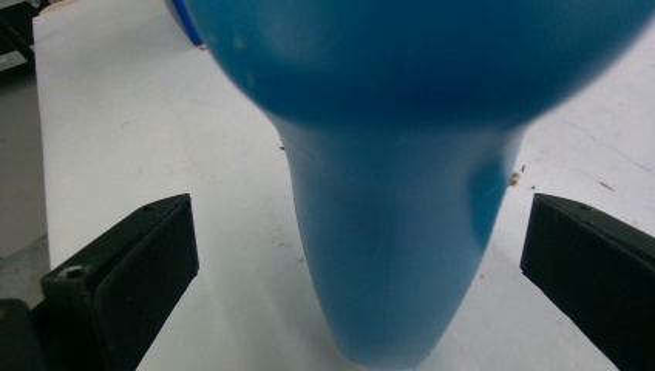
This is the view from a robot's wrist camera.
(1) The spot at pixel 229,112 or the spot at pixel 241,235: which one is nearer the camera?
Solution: Pretty sure it's the spot at pixel 241,235.
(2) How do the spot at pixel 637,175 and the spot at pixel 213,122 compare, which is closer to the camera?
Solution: That would be the spot at pixel 637,175.
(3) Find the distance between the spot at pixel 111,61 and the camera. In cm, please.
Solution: I'd estimate 31.5 centimeters.
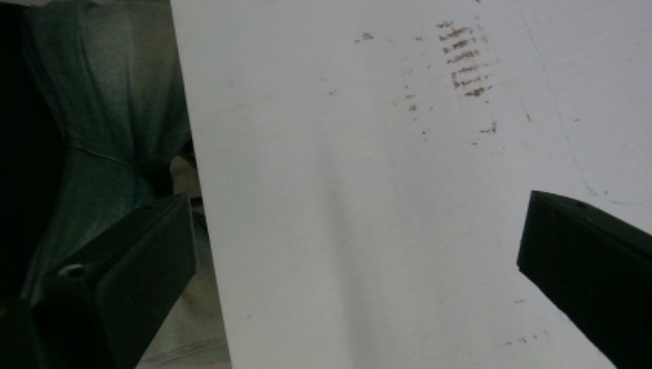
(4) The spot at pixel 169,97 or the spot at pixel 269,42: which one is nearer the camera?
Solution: Pretty sure it's the spot at pixel 269,42.
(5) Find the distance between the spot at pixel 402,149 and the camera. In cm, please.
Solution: I'd estimate 27.2 centimeters.
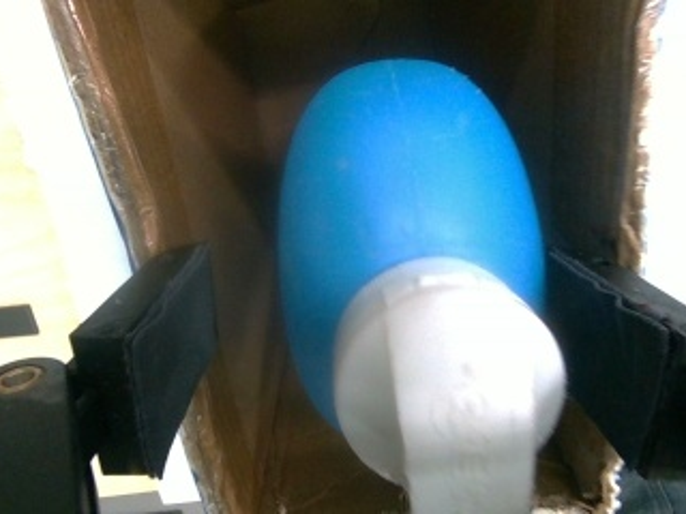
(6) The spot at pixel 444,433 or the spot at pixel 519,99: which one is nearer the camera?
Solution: Pretty sure it's the spot at pixel 444,433.
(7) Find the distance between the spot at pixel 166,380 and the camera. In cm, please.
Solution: I'd estimate 7.1 centimeters.
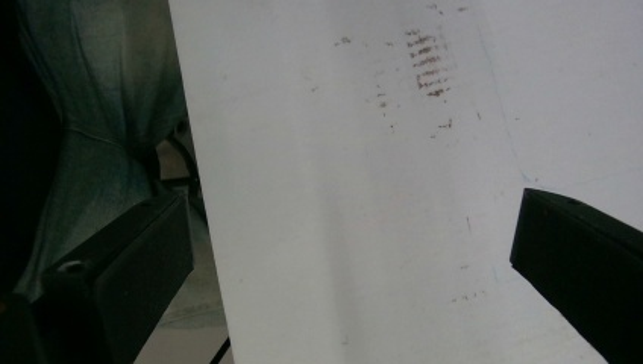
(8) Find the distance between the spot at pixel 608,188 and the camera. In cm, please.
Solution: I'd estimate 32.0 centimeters.
